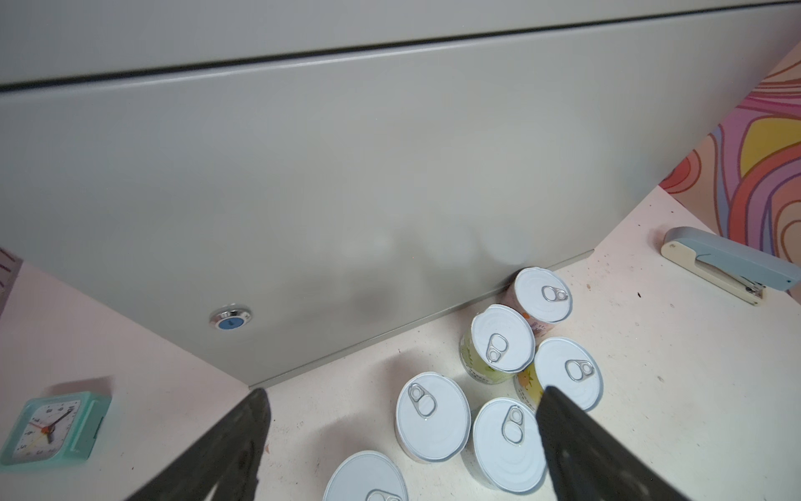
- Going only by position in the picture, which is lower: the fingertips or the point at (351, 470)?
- the point at (351, 470)
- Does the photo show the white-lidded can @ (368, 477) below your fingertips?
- yes
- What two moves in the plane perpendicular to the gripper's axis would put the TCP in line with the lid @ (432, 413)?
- 0.031 m to the right and 0.175 m down
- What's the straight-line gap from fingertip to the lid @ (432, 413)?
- about 0.213 m
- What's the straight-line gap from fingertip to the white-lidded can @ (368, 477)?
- about 0.213 m
